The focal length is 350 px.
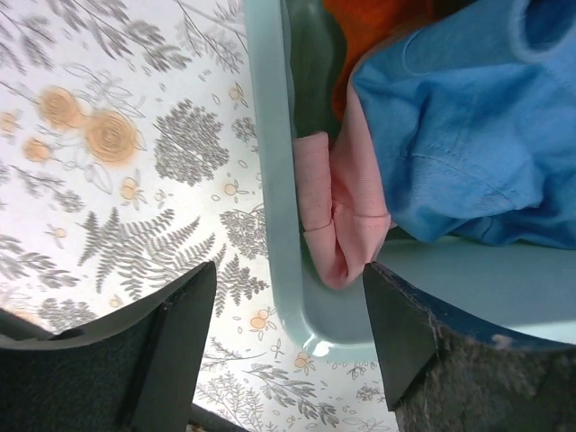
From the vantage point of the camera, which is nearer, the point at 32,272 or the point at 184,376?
the point at 184,376

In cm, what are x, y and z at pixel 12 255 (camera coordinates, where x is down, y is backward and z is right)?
(2.9, -28.8, -23.1)

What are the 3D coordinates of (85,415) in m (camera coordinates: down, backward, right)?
(0.034, -0.060, -0.036)

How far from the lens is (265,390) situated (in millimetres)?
336

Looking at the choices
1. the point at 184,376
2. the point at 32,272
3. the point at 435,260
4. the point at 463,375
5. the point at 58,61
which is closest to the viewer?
the point at 463,375

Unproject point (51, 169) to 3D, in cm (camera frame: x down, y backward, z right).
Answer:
(-3.9, -27.1, -18.6)

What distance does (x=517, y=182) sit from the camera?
19.3 cm

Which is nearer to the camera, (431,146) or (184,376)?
(184,376)

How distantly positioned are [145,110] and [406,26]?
189 millimetres

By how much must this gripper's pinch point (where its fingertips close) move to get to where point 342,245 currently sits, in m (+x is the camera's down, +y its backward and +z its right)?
(-0.005, -0.036, 0.027)

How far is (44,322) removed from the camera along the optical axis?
307mm

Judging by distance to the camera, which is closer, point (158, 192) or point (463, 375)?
point (463, 375)

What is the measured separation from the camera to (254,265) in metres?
0.301

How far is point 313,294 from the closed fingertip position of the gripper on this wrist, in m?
0.037

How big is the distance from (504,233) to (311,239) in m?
0.143

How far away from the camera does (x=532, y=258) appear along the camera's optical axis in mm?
219

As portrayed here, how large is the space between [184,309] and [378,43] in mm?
185

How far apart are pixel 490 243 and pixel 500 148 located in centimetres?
8.1

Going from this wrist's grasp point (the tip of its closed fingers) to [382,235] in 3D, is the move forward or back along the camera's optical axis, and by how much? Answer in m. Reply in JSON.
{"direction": "forward", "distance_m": 0.028}

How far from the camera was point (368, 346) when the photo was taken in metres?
0.154

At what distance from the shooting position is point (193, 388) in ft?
0.377

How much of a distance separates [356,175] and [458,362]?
0.124 metres

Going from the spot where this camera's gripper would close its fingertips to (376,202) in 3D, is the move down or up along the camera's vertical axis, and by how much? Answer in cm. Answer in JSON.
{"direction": "up", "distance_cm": 2.7}

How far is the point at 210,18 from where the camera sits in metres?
0.248

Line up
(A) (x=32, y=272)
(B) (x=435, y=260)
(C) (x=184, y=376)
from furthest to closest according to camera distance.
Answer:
(A) (x=32, y=272), (B) (x=435, y=260), (C) (x=184, y=376)

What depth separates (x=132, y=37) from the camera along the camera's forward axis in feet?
0.817

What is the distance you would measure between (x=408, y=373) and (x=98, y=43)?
28.4cm
